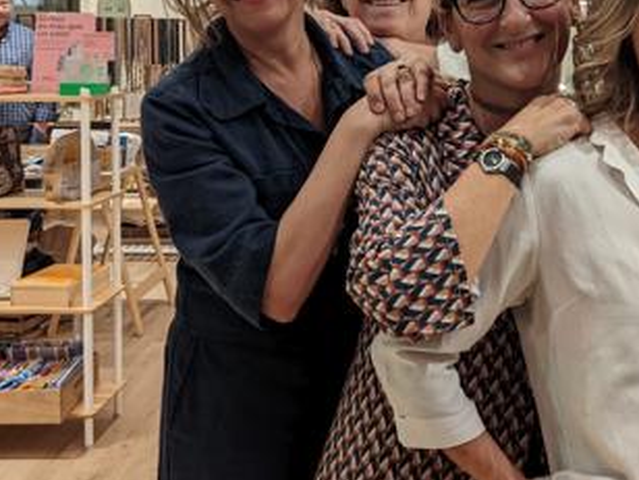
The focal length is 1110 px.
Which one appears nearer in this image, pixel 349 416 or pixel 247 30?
pixel 349 416

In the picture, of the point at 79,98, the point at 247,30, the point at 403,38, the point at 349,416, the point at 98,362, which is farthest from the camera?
the point at 98,362

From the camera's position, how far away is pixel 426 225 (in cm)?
118

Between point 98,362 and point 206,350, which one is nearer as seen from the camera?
point 206,350

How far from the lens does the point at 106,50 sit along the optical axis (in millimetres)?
4407

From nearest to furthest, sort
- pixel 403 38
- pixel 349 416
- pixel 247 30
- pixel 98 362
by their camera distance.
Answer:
pixel 349 416, pixel 247 30, pixel 403 38, pixel 98 362

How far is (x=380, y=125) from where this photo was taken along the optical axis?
4.42ft

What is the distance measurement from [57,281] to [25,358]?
1.74 feet

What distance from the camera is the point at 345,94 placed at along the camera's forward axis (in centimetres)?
168

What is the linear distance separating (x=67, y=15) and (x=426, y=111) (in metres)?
3.34

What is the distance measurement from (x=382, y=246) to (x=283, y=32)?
58cm

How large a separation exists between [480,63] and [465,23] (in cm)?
6

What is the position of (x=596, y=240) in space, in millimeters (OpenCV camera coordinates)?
(298, 0, 1175)

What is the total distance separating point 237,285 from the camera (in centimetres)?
146

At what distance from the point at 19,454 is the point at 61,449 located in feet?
0.52

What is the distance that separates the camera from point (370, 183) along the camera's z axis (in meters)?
1.29

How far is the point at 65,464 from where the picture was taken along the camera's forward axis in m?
4.41

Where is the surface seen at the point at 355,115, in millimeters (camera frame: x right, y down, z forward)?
(45, -155, 1379)

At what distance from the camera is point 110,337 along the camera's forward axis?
20.9ft

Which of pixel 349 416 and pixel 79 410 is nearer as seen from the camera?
pixel 349 416

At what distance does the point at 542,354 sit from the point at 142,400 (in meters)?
4.14

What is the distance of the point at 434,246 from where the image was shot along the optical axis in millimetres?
1161

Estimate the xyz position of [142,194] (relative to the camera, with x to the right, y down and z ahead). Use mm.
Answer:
(-1023, -267, 6526)
